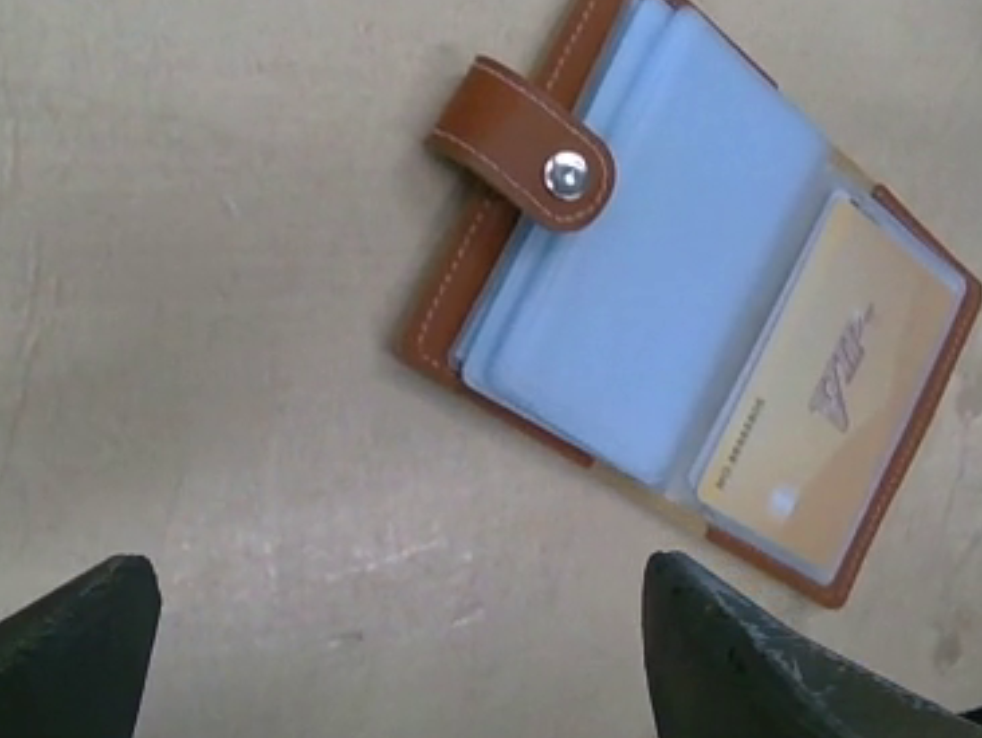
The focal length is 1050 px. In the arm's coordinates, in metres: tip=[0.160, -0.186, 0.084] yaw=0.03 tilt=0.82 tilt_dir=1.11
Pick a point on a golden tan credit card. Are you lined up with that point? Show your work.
Golden tan credit card: at (819, 417)
Spot straight below the gripper: (244, 480)
Offset right in the picture ≈ 0.150 m
Offset up in the picture ≈ 0.004 m
Picture right, in the arm's axes = (cos(yaw), sin(yaw)) = (cos(0.03), sin(0.03)) = (1.000, 0.030)
Picture up, in the arm's axes = (-sin(yaw), cos(yaw)) = (-0.030, 1.000)
Move = offset right × picture right + offset up × picture up = 0.150 × (1.000, 0.030) + 0.004 × (-0.030, 1.000) = (0.150, 0.009) m
Goal = tip + move = (0.160, -0.186) + (0.150, 0.009) = (0.310, -0.177) m
Distance to move = √(0.150² + 0.009²) = 0.150 m
Lined up (within 0.02 m)? 0.150 ≥ 0.02, so no
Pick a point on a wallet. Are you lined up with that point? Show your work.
Wallet: at (669, 285)
Spot straight below the gripper: (244, 480)
Offset right in the picture ≈ 0.096 m
Offset up in the picture ≈ 0.039 m
Picture right, in the arm's axes = (cos(yaw), sin(yaw)) = (cos(0.03), sin(0.03)) = (1.000, 0.030)
Picture up, in the arm's axes = (-sin(yaw), cos(yaw)) = (-0.030, 1.000)
Move = offset right × picture right + offset up × picture up = 0.096 × (1.000, 0.030) + 0.039 × (-0.030, 1.000) = (0.095, 0.042) m
Goal = tip + move = (0.160, -0.186) + (0.095, 0.042) = (0.255, -0.144) m
Distance to move = √(0.095² + 0.042²) = 0.104 m
Lined up (within 0.02 m)? 0.104 ≥ 0.02, so no
